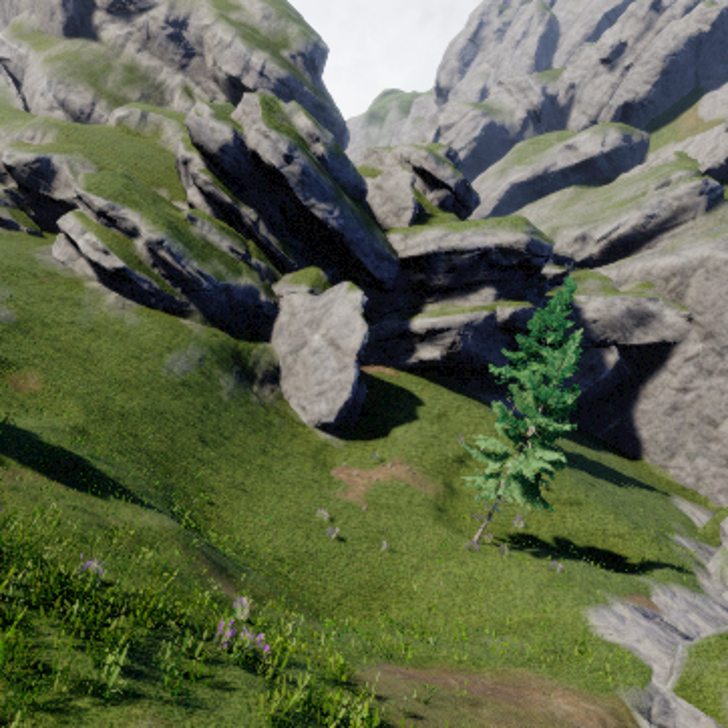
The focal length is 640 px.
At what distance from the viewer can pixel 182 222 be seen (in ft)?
135

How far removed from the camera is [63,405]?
2752 centimetres

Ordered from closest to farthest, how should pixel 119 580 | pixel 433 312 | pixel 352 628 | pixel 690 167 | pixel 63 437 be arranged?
pixel 119 580 < pixel 352 628 < pixel 63 437 < pixel 433 312 < pixel 690 167

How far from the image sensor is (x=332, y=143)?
4557 cm

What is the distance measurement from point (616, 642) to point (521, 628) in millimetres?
3071

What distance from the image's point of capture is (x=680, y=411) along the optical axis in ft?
173

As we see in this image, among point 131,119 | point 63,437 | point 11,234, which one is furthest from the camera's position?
point 131,119

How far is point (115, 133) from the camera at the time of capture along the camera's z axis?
51.3 metres

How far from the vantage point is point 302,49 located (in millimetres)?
66508

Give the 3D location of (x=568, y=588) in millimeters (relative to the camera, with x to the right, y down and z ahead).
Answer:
(7728, 8517, 26872)

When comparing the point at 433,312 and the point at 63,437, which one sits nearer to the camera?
the point at 63,437

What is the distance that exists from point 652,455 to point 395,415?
912 inches

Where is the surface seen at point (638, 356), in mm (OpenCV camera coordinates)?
(22100, -923, 55336)

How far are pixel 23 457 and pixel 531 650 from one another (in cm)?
1742

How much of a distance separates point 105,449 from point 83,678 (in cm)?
1755

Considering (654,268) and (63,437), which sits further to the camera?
(654,268)

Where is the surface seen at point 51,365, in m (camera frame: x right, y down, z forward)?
(-14.94, -0.02, 29.39)

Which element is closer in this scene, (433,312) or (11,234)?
(11,234)

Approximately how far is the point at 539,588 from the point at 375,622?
22.0 feet

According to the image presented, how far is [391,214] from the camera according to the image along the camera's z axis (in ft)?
164

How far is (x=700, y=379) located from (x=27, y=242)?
49.5 meters

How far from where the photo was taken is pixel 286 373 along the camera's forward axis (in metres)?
41.8

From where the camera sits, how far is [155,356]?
3454cm
